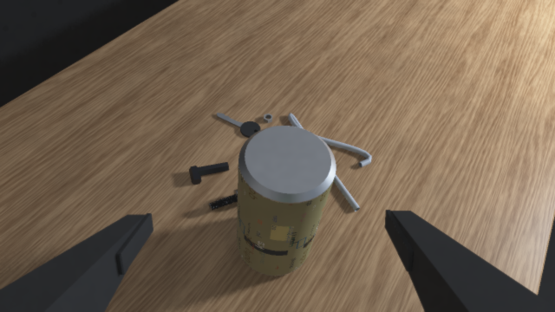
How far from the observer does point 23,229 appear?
352 millimetres

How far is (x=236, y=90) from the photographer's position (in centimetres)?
48.7

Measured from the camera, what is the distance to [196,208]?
380 mm

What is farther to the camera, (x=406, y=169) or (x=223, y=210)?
(x=406, y=169)

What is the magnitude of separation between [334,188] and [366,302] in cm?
11.5

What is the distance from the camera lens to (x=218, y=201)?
37.5 cm

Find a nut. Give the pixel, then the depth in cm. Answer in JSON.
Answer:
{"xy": [268, 120], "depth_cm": 45.3}

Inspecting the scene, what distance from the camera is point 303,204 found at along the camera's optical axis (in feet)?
0.844

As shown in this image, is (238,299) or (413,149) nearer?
(238,299)

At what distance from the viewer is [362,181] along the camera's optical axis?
417 millimetres

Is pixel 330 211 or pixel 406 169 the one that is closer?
pixel 330 211

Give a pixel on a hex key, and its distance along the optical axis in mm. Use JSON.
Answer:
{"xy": [206, 171], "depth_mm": 399}

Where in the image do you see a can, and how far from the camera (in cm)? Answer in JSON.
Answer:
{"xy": [281, 197], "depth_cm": 25.3}

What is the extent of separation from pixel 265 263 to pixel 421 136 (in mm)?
249

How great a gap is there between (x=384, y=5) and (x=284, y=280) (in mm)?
482

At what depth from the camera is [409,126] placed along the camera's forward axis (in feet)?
1.557

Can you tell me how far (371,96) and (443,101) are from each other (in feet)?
0.301

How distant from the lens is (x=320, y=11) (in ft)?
2.011

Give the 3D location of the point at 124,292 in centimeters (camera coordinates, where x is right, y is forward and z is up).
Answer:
(-12.3, 32.6, -10.9)

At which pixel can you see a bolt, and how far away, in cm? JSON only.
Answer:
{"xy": [224, 201], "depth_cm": 37.6}

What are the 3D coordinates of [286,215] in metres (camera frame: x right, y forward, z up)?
(0.006, 0.265, -0.039)
